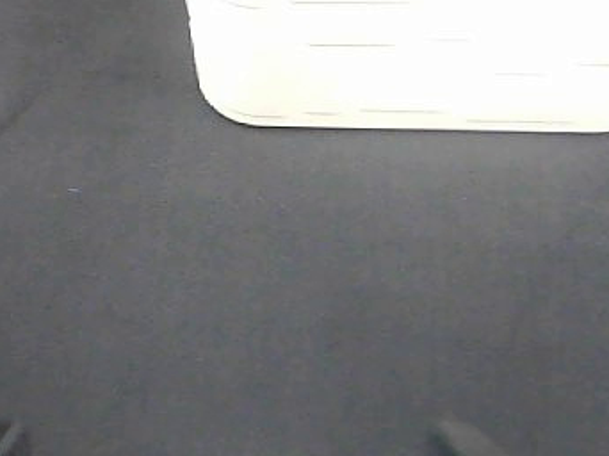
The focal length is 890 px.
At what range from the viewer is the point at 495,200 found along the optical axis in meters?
0.41

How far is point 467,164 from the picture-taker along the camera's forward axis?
41.9 centimetres

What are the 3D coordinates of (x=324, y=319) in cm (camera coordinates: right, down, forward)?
(0.8, 3.8, 36.7)

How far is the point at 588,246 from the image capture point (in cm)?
39.7

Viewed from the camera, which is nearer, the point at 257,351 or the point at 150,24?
the point at 257,351

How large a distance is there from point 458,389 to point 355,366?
0.133 feet

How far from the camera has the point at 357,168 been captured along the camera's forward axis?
1.357ft

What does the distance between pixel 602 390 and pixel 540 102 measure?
0.13 meters

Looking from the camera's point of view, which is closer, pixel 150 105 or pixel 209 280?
pixel 209 280

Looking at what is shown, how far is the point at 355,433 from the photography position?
13.37 inches

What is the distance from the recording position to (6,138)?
0.41m

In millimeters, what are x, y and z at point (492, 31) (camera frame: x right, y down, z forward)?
(75, -79, 370)

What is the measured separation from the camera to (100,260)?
1.231 feet

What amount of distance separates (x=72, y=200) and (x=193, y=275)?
0.07 meters

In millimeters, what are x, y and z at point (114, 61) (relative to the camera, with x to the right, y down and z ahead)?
(-95, -83, 442)

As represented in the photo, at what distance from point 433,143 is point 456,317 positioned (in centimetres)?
9.3

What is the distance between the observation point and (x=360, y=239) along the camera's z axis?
0.39 metres

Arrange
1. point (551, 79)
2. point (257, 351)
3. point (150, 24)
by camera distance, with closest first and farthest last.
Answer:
1. point (257, 351)
2. point (551, 79)
3. point (150, 24)

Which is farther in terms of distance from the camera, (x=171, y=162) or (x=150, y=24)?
(x=150, y=24)

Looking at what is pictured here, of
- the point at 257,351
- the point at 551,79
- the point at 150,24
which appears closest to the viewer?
the point at 257,351

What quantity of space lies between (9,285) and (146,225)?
64 millimetres

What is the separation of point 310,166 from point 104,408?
0.483ft

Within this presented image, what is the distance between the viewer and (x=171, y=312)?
1.192ft
